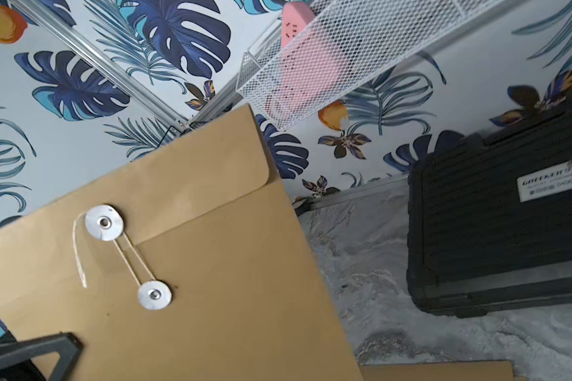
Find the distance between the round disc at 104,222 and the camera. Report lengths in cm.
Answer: Approximately 21.7 cm.
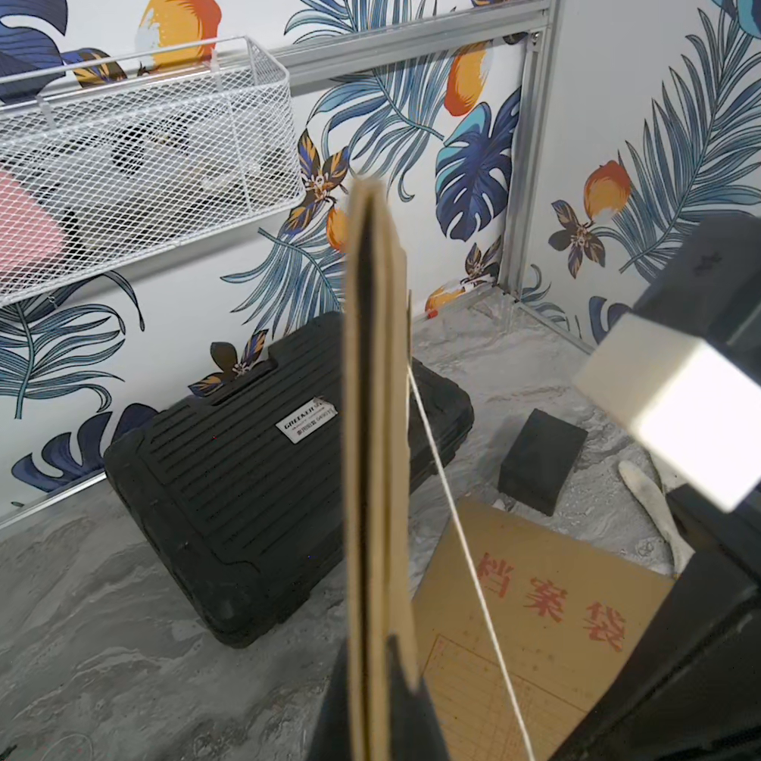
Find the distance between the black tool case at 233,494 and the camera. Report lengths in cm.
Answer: Approximately 52.7 cm.
